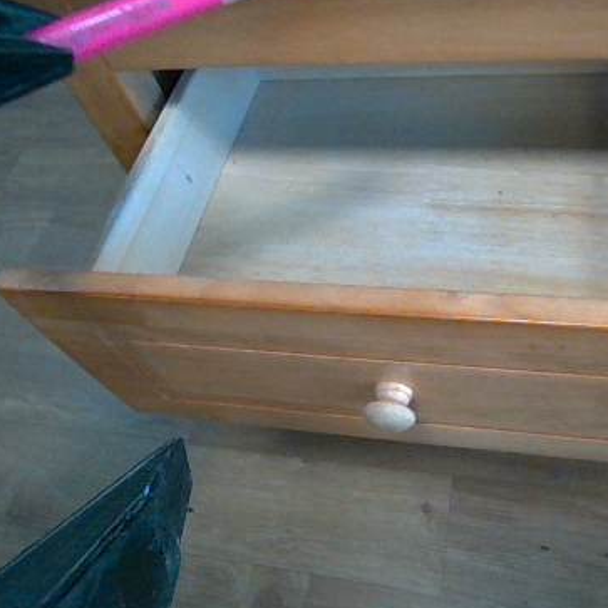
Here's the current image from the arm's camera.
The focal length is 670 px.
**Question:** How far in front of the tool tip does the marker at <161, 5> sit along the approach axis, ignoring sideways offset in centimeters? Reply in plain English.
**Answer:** 16.1 cm more.

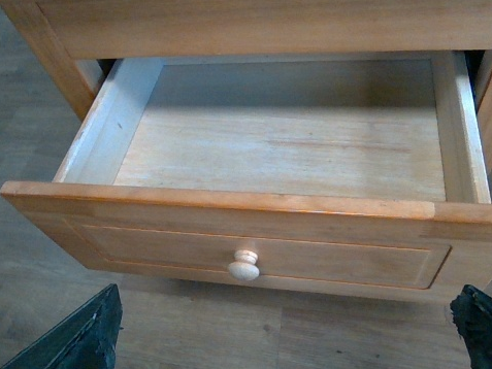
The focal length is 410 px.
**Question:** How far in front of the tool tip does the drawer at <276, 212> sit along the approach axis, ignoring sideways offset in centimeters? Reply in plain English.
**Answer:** 15.2 cm more.

